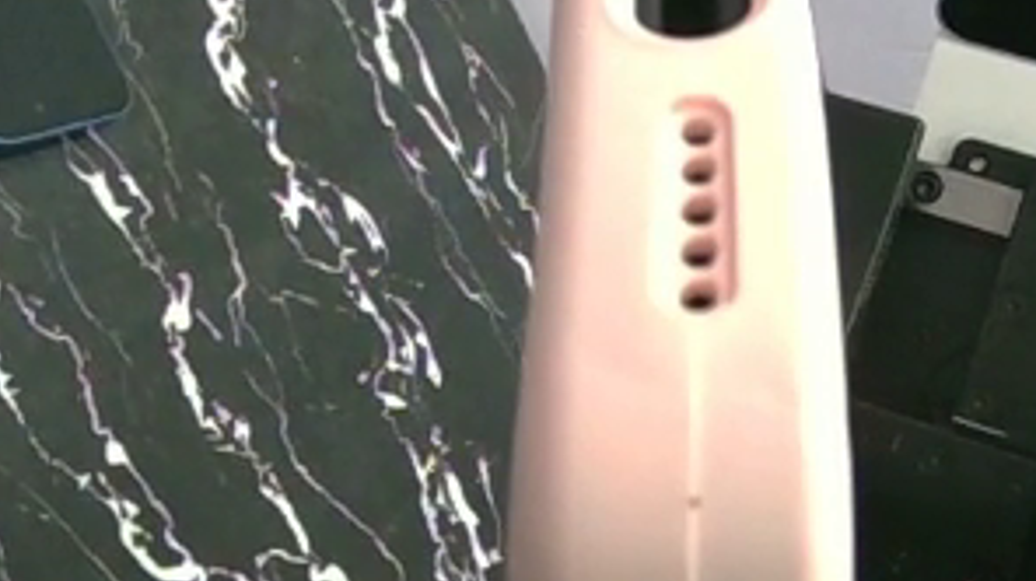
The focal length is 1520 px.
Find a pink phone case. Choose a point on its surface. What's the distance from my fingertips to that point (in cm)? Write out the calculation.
Where the fingertips would meet: pixel (666, 555), depth ≈ 14.9 cm
Pink phone case: pixel (680, 446), depth ≈ 6.6 cm
Forward = object depth − fingertip depth = 6.6 − 14.9 = -8.3 cm
Right of the fingertips ≈ 0.2 cm
Down from the fingertips ≈ -1.5 cm
Total distance = √(forward² + right² + down²) = √((-8.3)² + 0.2² + (-1.5)²) = 8.4 cm
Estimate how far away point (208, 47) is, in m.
0.507
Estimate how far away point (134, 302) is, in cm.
43.7
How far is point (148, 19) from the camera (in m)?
0.483
